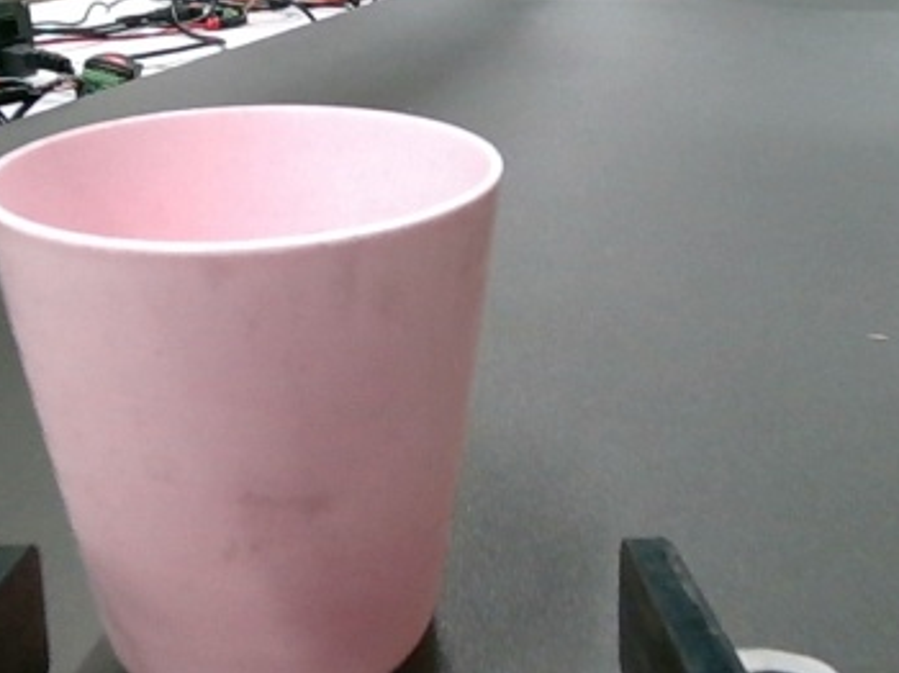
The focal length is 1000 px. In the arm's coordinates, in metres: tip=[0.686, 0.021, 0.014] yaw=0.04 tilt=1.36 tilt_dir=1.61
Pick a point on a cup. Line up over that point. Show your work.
Cup: pixel (247, 378)
Going straight down, the gripper lands at: (341, 649)
Error right in the picture ≈ -0.006 m
Error up in the picture ≈ -0.029 m (measured parallel to the ground, though from here the point appears above the landing spot)
Picture right, in the arm's axes = (cos(yaw), sin(yaw)) = (cos(0.04), sin(0.04)) = (0.999, 0.040)
Picture up, in the arm's axes = (-sin(yaw), cos(yaw)) = (-0.040, 0.999)
Move = error right × picture right + error up × picture up = -0.006 × (0.999, 0.040) + (-0.029) × (-0.040, 0.999) = (-0.005, -0.029) m
Goal = tip + move = (0.686, 0.021) + (-0.005, -0.029) = (0.681, -0.008) m
Length of the move = √((-0.005)² + (-0.029)²) = 0.029 m
Already lined up (within 0.02 m)? 0.029 ≥ 0.02, so no
